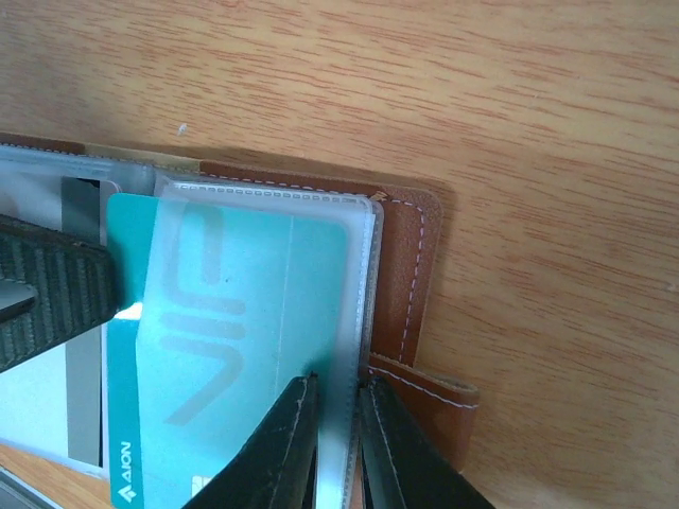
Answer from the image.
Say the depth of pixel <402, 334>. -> Roughly 0.096 meters from the viewpoint.
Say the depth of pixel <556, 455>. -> Roughly 0.090 meters from the viewpoint.
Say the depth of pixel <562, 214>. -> Roughly 0.083 meters from the viewpoint.
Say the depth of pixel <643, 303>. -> Roughly 0.081 meters from the viewpoint.
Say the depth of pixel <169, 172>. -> Roughly 0.106 meters from the viewpoint.
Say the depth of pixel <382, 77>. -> Roughly 0.091 meters from the viewpoint.
